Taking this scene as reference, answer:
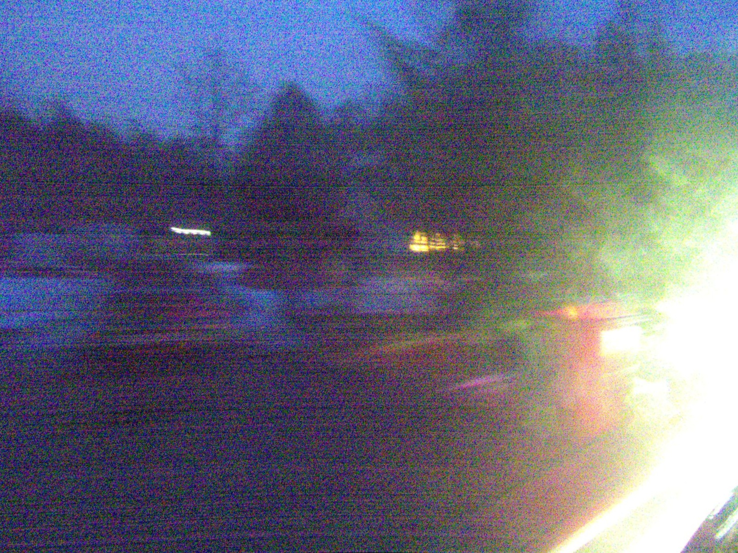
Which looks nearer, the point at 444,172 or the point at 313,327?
the point at 313,327

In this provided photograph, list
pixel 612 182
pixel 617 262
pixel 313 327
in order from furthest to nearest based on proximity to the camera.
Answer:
pixel 617 262, pixel 612 182, pixel 313 327

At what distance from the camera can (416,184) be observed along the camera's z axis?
6.98 meters

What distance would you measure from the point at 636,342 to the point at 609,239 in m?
4.98

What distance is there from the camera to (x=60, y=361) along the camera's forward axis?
594cm

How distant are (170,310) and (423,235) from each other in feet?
13.2

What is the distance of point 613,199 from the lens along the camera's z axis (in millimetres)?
11270

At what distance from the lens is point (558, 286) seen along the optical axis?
9.73 metres

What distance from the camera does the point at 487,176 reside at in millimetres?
7628

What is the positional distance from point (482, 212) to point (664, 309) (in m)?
6.98

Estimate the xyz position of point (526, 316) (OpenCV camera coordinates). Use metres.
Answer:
(3.11, 0.76, 9.00)

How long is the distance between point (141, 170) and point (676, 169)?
6482 cm

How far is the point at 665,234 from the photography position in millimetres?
13355

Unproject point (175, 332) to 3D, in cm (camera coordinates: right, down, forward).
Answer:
(-232, 64, 549)

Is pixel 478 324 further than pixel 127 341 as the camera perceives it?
Yes

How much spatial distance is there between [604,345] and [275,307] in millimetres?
7135

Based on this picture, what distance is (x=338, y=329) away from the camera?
310 inches

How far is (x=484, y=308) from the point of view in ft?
25.7

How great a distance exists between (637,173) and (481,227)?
5.84 m

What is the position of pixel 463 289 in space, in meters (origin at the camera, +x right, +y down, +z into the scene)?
(1.73, 0.23, 8.38)

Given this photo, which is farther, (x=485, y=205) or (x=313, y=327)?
(x=485, y=205)

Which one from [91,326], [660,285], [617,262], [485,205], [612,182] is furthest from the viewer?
[660,285]

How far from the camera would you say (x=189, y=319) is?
5614 millimetres
